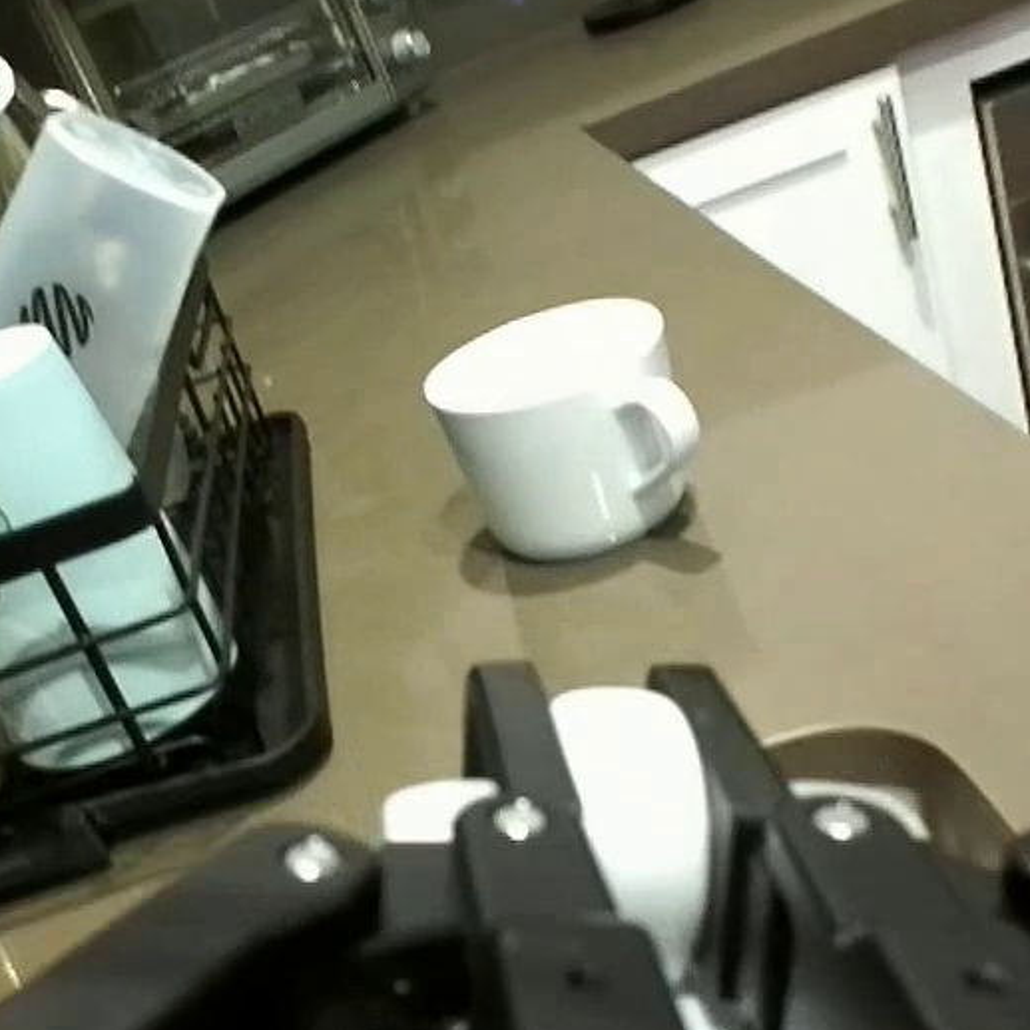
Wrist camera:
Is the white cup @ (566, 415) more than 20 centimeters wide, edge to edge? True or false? False
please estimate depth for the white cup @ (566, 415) Approx. 51.0 centimeters
